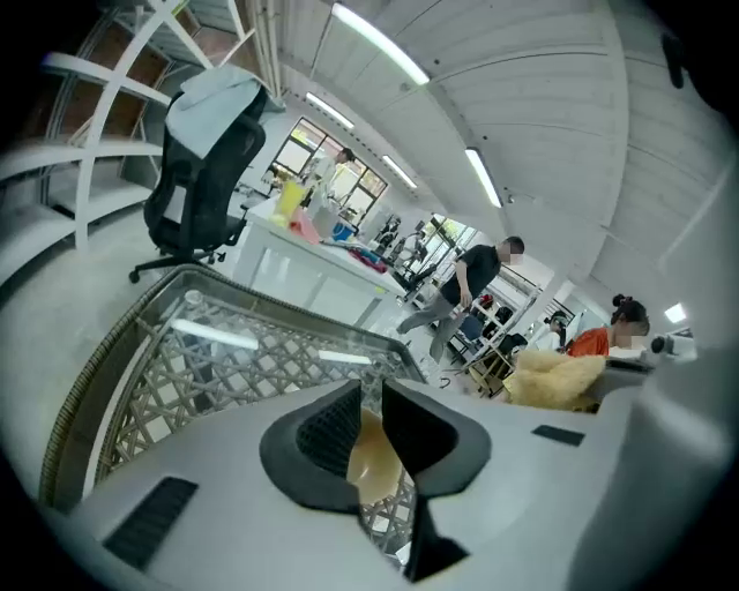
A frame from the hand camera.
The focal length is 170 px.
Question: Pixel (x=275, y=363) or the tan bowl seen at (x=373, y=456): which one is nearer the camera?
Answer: The tan bowl seen at (x=373, y=456).

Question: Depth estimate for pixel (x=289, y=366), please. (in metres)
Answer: 0.26 m.

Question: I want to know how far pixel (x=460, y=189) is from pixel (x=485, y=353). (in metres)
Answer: 3.40 m.

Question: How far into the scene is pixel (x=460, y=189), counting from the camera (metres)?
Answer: 3.27 m.

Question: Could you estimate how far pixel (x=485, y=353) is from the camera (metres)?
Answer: 2.50 m.

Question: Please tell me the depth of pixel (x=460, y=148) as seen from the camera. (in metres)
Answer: 2.11 m.

